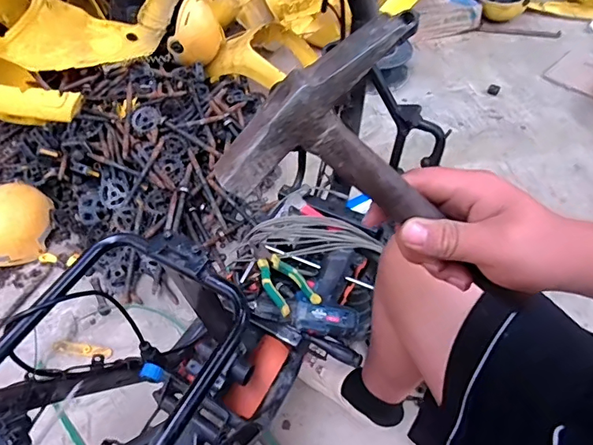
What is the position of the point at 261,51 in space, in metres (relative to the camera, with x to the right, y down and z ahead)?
(-0.155, -0.740, 1.946)

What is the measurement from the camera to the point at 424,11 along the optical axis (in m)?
2.206

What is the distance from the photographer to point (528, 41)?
2.231m

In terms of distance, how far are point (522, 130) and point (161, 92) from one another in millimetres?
1315

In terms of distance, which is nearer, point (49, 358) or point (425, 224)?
point (425, 224)

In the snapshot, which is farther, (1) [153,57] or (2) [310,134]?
(1) [153,57]

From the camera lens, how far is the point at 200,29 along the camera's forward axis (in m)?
1.577

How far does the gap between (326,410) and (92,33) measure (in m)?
1.474

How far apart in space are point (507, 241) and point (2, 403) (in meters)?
0.520

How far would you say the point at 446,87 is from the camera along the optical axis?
1.950 m

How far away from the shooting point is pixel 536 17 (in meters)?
2.376

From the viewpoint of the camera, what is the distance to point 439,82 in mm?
1976

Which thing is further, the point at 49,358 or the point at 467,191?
the point at 49,358

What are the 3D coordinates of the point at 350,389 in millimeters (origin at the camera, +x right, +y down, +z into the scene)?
(112, 354, 967)

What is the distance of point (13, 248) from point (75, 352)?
37.7 centimetres

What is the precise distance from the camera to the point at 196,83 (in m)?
1.544

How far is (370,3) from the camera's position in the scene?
2.190 feet

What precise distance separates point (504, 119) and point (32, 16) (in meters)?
1.789

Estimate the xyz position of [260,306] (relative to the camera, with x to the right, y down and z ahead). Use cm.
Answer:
(-6.5, 15.0, 81.1)

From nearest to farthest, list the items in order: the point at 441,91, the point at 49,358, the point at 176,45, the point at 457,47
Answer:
the point at 49,358, the point at 176,45, the point at 441,91, the point at 457,47

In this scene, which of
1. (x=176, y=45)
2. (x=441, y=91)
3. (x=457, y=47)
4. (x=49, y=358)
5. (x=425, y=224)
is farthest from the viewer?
(x=457, y=47)

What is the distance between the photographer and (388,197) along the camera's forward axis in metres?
0.282

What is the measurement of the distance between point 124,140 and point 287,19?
40.67 inches
